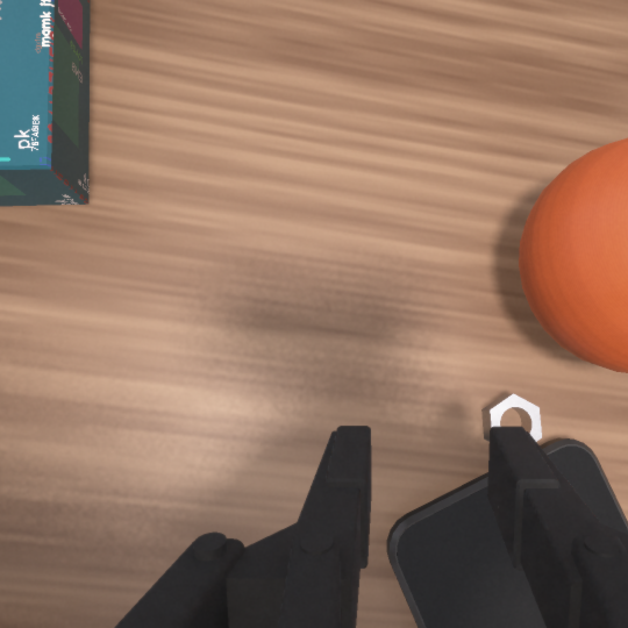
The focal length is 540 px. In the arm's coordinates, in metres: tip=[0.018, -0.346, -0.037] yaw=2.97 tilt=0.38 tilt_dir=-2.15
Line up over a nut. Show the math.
Nut: pixel (520, 407)
Going straight down, the gripper lands at: (395, 447)
Gap right in the picture ≈ 0.038 m
Gap up in the picture ≈ 0.013 m
Picture right, in the arm's axes = (cos(yaw), sin(yaw)) = (cos(2.97), sin(2.97)) = (-0.985, 0.171)
Picture up, in the arm's axes = (-sin(yaw), cos(yaw)) = (-0.171, -0.985)
Move = gap right × picture right + gap up × picture up = 0.038 × (-0.985, 0.171) + 0.013 × (-0.171, -0.985) = (-0.040, -0.006) m
New position = tip + move = (0.018, -0.346) + (-0.040, -0.006) = (-0.022, -0.352) m
Length of the move = √((-0.040)² + (-0.006)²) = 0.040 m
Lined up before the move (within 0.02 m)? 0.040 ≥ 0.02, so no
